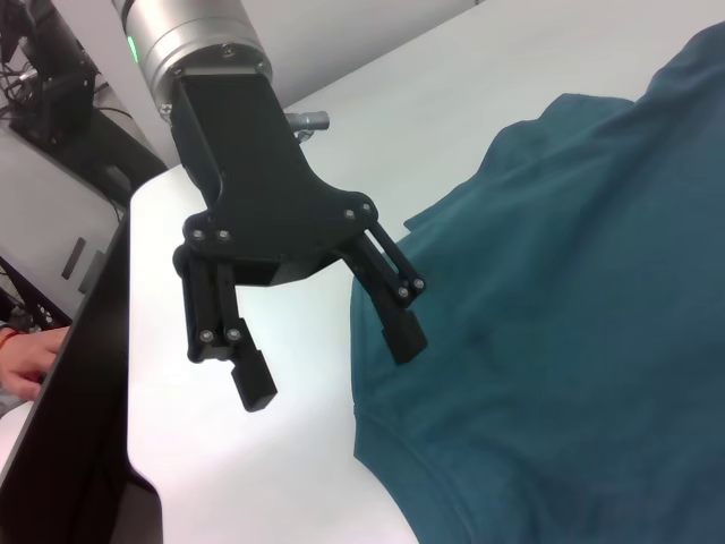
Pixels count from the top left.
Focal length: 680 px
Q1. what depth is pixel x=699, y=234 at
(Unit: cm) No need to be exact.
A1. 39

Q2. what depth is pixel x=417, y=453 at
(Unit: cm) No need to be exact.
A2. 36

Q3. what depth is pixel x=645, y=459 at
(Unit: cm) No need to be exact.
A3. 31

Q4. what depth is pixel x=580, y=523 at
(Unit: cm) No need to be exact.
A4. 30

